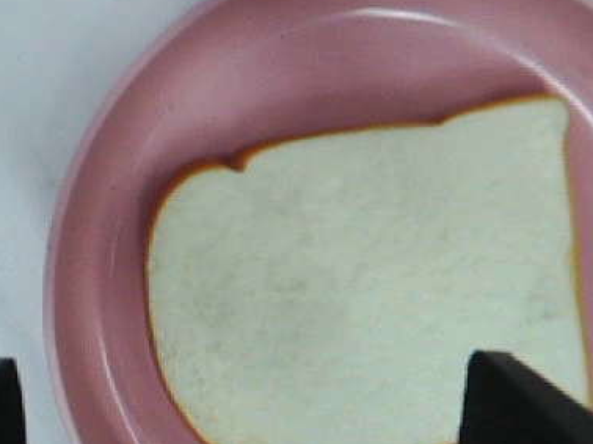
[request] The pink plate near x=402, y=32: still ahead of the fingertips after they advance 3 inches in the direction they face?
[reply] yes
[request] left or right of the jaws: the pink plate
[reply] right
